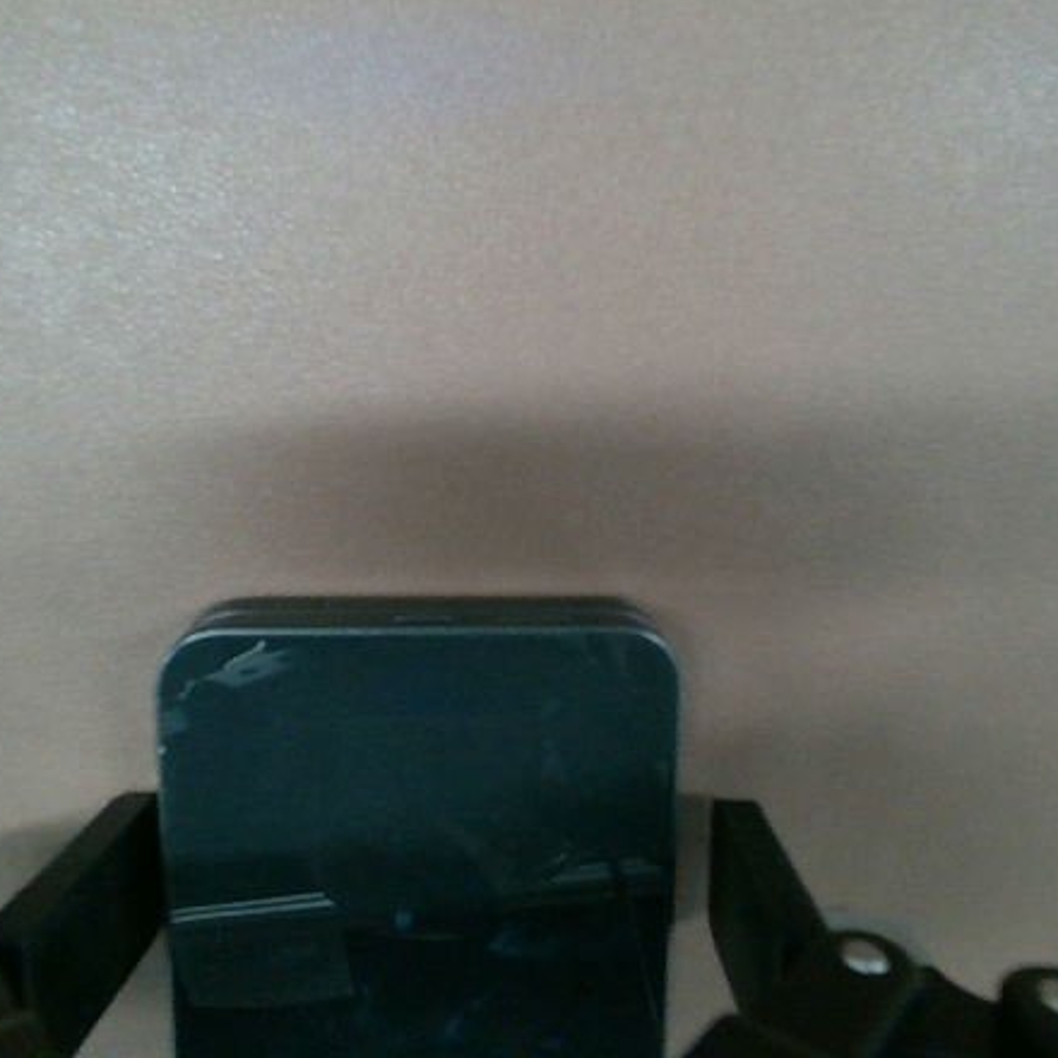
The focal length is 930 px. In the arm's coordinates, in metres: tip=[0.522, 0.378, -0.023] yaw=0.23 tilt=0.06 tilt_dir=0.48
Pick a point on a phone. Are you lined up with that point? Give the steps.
Phone: at (419, 842)
Going straight down, the gripper lands at: (447, 823)
Error right in the picture ≈ -0.003 m
Error up in the picture ≈ 0.012 m, ignoring height (the point only appears below the landing spot because of the viewpoint)
Picture right, in the arm's axes = (cos(yaw), sin(yaw)) = (cos(0.23), sin(0.23)) = (0.974, 0.228)
Picture up, in the arm's axes = (-sin(yaw), cos(yaw)) = (-0.228, 0.974)
Move = error right * picture right + error up * picture up = -0.003 * (0.974, 0.228) + 0.012 * (-0.228, 0.974) = (-0.006, 0.011) m
Goal = tip + move = (0.522, 0.378) + (-0.006, 0.011) = (0.516, 0.389) m
Distance to move = sqrt((-0.006)^2 + 0.011^2) = 0.013 m
Lined up (within 0.02 m)? 0.013 < 0.02, so yes
